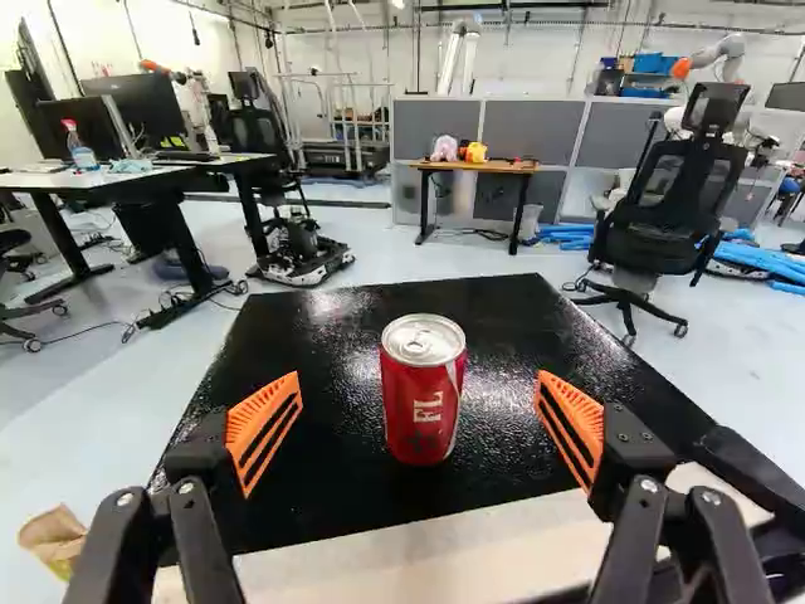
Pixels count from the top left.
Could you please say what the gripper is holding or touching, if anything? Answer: Nothing; the gripper is open
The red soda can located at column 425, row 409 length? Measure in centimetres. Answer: Approximately 11.3 cm.
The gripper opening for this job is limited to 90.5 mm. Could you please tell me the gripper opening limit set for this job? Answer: The gripper opening limit for this job is 90.5 mm.
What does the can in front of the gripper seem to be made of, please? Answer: Metal, likely aluminium
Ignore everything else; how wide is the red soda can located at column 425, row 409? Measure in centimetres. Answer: I'd put it at 5.4 cm.
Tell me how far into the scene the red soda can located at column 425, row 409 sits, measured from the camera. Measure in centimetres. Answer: It's 19.5 cm away.
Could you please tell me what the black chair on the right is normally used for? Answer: Sitting at a desk
